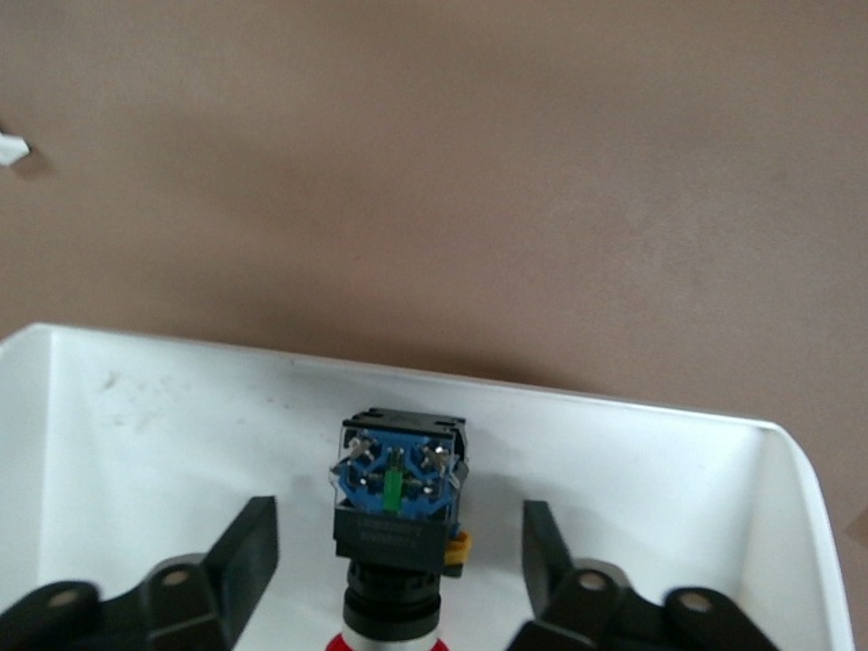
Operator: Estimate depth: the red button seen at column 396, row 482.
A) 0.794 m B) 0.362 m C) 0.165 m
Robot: C) 0.165 m
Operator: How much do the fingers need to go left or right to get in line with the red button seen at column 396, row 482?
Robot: Left: 0.002 m.
